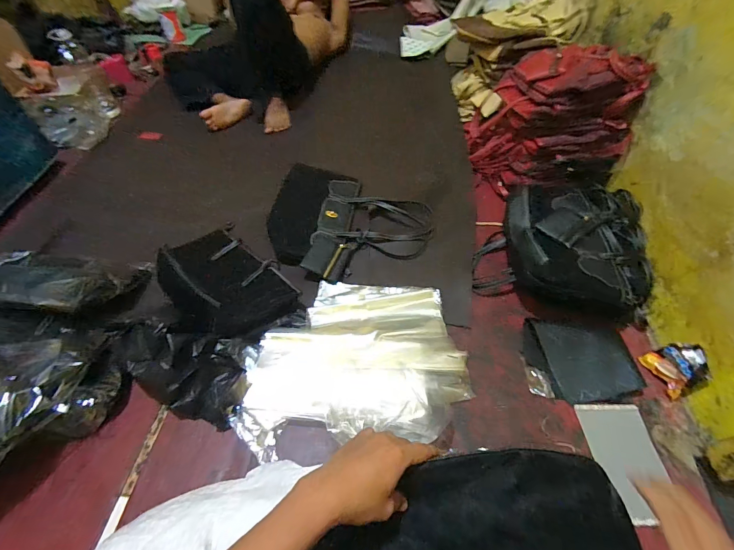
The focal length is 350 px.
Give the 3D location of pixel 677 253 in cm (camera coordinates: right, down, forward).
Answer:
(73.0, -5.0, 81.3)

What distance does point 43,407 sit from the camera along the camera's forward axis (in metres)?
0.623

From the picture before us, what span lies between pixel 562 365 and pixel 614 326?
15.1cm

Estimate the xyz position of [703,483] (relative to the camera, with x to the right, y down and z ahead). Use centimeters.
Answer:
(62.5, 38.8, 64.3)

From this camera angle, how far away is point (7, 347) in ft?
2.001

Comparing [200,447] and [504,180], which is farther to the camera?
[504,180]

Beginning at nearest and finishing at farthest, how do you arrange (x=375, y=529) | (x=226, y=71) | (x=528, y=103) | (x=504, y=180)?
(x=375, y=529) → (x=528, y=103) → (x=504, y=180) → (x=226, y=71)

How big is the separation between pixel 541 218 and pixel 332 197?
61.2 centimetres

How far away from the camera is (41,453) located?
633 mm

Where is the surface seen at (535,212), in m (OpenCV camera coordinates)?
(0.456, -0.170, 0.935)

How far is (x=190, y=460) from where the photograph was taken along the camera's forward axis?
0.662 m

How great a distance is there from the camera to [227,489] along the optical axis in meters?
0.500

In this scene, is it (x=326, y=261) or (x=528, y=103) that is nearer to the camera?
(x=326, y=261)

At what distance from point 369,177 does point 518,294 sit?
59.9 centimetres

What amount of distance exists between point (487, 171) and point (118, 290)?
4.026ft

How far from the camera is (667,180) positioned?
2.850ft

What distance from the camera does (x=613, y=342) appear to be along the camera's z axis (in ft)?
2.549

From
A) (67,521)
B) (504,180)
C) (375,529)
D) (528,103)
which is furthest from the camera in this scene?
(504,180)

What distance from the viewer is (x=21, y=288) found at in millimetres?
679

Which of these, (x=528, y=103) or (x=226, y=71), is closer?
(x=528, y=103)

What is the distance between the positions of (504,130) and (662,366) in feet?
2.844

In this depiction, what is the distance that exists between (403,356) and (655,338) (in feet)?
2.078

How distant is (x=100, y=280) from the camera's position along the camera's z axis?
79.0 cm
